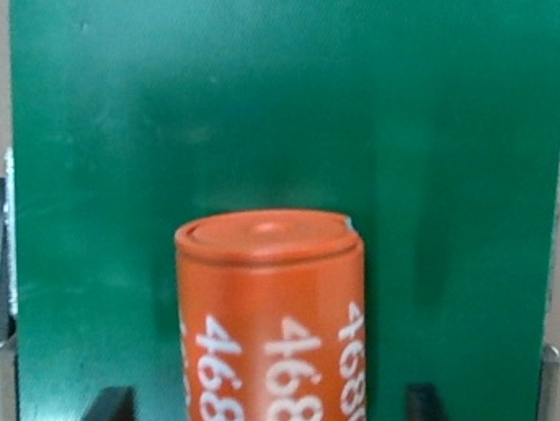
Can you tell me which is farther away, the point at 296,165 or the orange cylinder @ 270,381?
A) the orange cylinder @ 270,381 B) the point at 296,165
B
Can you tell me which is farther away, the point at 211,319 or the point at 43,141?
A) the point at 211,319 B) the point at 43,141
B
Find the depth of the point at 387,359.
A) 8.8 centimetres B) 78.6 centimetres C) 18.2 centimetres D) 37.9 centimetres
C
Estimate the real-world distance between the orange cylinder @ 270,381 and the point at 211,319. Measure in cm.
1.8 centimetres.
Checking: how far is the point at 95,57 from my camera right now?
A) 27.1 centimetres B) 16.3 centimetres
B
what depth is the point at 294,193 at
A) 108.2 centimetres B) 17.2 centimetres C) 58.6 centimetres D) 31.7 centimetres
B
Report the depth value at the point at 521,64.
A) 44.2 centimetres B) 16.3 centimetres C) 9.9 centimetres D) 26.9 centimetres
B
